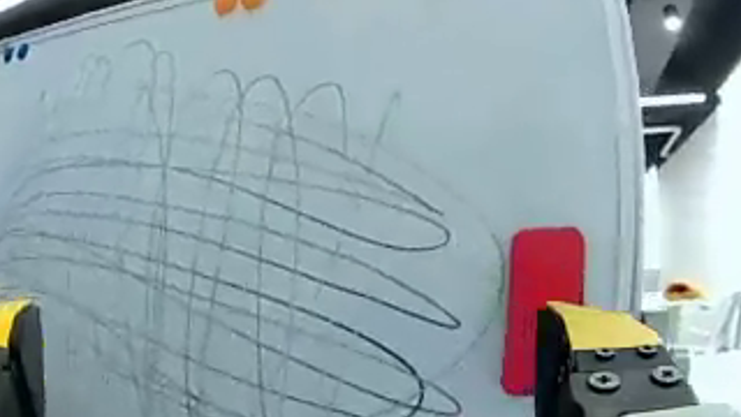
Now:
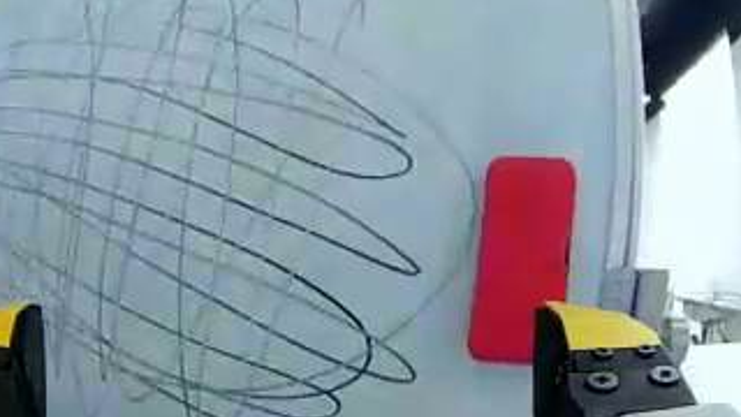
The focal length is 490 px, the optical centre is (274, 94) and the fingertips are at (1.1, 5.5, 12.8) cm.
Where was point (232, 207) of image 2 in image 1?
[300, 279]
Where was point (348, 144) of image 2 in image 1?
[395, 222]
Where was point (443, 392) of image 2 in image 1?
out of view
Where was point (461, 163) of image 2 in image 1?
[491, 235]
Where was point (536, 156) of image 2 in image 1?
[550, 226]
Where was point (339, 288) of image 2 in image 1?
[394, 342]
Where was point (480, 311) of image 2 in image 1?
[510, 356]
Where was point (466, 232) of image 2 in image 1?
[497, 292]
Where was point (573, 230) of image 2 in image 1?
[584, 287]
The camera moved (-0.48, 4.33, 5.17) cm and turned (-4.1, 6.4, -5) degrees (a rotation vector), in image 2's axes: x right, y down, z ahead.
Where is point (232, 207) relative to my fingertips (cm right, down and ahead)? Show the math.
Match in image 1: (300, 279)
Lens distortion: too large to triangulate
Depth by eye ≈ 32.9 cm
Right of the camera = (x - centre x) × depth / focal length = (232 - 274) × 32.9 / 490 = -2.8 cm
Down from the camera = (y - centre y) × depth / focal length = (207 - 94) × 32.9 / 490 = 7.6 cm
From the fingertips = (right, down, depth) - fingertips = (-2.8, 7.6, 32.9) - (1.1, 5.5, 12.8) = (-3.9, 2.1, 20.1) cm
Between the fingers? no
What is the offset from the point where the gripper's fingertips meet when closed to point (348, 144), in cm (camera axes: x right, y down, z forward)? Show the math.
Match in image 1: (395, 222)
Lens distortion: too large to triangulate
Depth by eye ≈ 29.8 cm
Right of the camera = (x - centre x) × depth / focal length = (348 - 274) × 29.8 / 490 = 4.5 cm
Down from the camera = (y - centre y) × depth / focal length = (144 - 94) × 29.8 / 490 = 3.0 cm
From the fingertips = (right, down, depth) - fingertips = (4.5, 3.0, 29.8) - (1.1, 5.5, 12.8) = (3.4, -2.5, 17.0) cm
Between the fingers? no
